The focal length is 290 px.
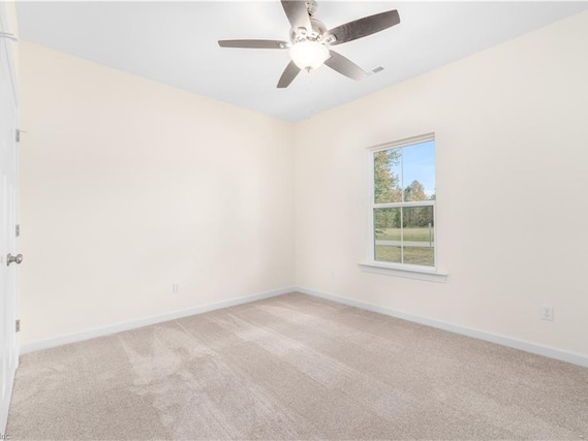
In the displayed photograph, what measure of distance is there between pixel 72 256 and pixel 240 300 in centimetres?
205

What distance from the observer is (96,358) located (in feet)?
8.38

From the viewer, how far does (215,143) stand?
398 centimetres

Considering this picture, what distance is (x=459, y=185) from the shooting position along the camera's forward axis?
9.66 feet

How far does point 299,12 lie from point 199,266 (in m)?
3.05

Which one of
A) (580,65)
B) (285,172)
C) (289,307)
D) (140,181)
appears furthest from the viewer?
(285,172)

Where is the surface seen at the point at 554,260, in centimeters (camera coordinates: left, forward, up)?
(-224, 236, -35)

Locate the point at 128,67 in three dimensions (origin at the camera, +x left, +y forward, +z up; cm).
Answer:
(176, 314, 164)

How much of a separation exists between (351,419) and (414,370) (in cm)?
82

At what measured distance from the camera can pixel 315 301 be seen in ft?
13.9

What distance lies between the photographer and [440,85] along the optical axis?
3062mm

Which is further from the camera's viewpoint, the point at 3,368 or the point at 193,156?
the point at 193,156

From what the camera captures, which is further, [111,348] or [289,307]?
[289,307]

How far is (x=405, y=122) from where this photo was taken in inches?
133

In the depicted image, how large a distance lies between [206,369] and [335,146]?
128 inches

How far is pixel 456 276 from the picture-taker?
2970mm

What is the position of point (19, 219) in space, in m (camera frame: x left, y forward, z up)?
(2.44, 2.65, 0.01)

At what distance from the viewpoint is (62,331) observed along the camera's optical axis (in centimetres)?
285

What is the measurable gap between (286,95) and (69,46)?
2261 millimetres

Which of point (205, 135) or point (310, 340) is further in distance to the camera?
point (205, 135)

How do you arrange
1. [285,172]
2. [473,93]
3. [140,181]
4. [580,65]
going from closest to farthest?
[580,65]
[473,93]
[140,181]
[285,172]

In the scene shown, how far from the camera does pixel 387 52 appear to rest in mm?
2766

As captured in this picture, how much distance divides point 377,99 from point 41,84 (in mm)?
3568
